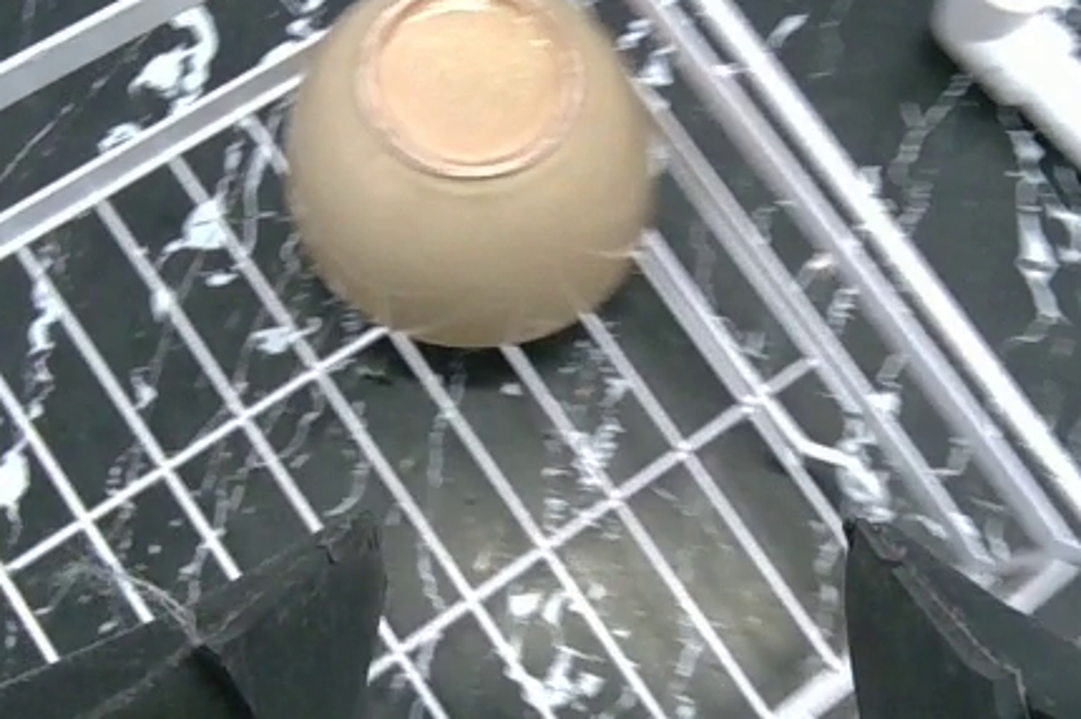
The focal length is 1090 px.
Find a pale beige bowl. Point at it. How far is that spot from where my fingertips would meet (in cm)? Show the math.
Where the fingertips would meet: at (605, 545), depth ~ 14.9 cm
Pale beige bowl: at (463, 142), depth ~ 28.6 cm
Ahead = object depth - fingertip depth = 28.6 - 14.9 = 13.7 cm
Right of the fingertips ~ -4.4 cm
Down from the fingertips ~ -8.9 cm
Straight-line distance = sqrt(ahead**2 + right**2 + down**2) = sqrt(13.7**2 + (-4.4)**2 + (-8.9)**2) = 16.9 cm
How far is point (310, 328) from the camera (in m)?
0.378
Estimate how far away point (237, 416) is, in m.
0.369
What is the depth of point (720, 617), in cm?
37.3
